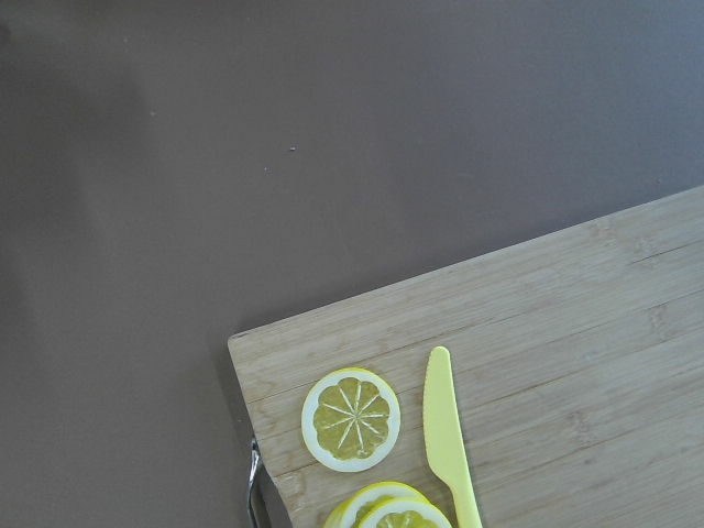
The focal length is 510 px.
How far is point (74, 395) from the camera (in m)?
0.30
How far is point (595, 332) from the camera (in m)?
0.32
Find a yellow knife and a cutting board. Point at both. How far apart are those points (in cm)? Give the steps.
Yellow knife: at (443, 442), depth ~ 30.0 cm
Cutting board: at (570, 329), depth ~ 31.8 cm
Offset across the image ~ 10.4 cm
Depth offset = 31.8 - 30.0 = 1.8 cm
Distance = sqrt(offset across the image**2 + depth offset**2) = sqrt(10.4**2 + 1.8**2) = 10.6 cm
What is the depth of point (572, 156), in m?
0.35
